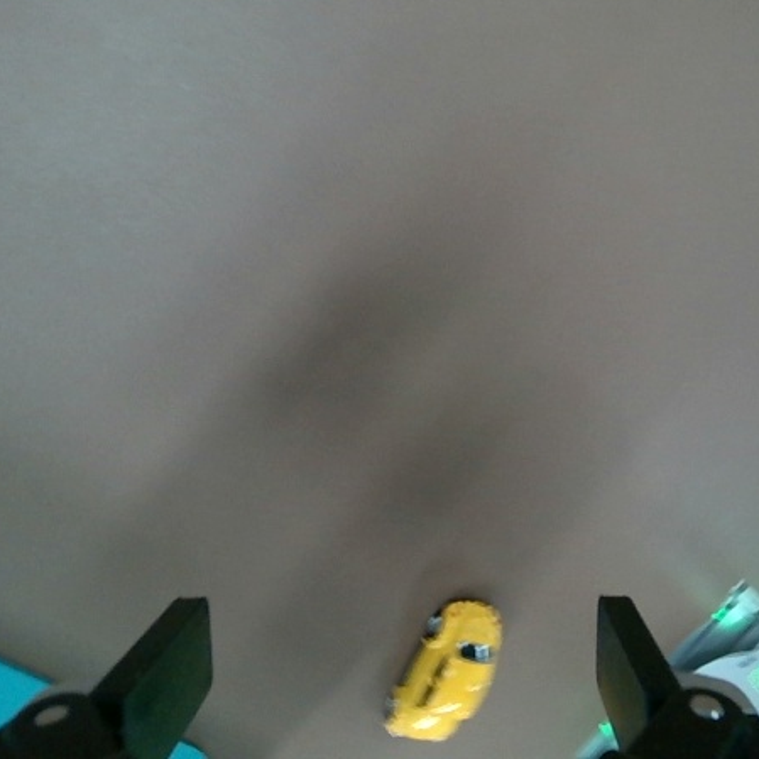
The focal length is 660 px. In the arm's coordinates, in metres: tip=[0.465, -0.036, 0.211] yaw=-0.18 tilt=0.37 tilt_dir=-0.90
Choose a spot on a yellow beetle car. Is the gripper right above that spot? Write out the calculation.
Yellow beetle car: at (445, 673)
Spot straight below the gripper: (318, 355)
Gap right in the picture ~ 0.061 m
Gap up in the picture ~ -0.211 m
Picture right, in the arm's axes = (cos(yaw), sin(yaw)) = (cos(-0.18), sin(-0.18)) = (0.984, -0.179)
Picture up, in the arm's axes = (-sin(yaw), cos(yaw)) = (0.179, 0.984)
Move = gap right * picture right + gap up * picture up = 0.061 * (0.984, -0.179) + (-0.211) * (0.179, 0.984) = (0.022, -0.219) m
Target = tip + move = (0.465, -0.036) + (0.022, -0.219) = (0.487, -0.255) m
Length of the move = sqrt(0.022**2 + (-0.219)**2) = 0.220 m
Lined up (within 0.02 m)? 0.220 >= 0.02, so no
